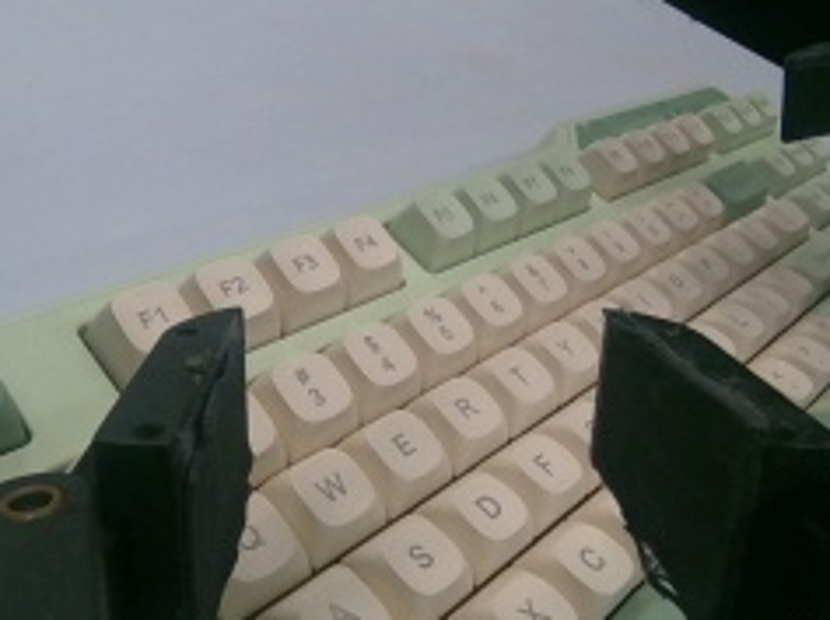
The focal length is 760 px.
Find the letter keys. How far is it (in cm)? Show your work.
Pixel: (411, 446)
Opposite edges: (377, 420), (423, 494)
Size in pixels = √((423 - 377)² + (494 - 420)²) = 87 px
Physical size ≈ 1.7 cm
Depth = focal length · physical size / size in pixels = 760 · 1.7 / 87 = 14.9 cm
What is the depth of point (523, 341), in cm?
18.0
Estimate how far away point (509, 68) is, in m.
0.376
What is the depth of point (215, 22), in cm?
32.9
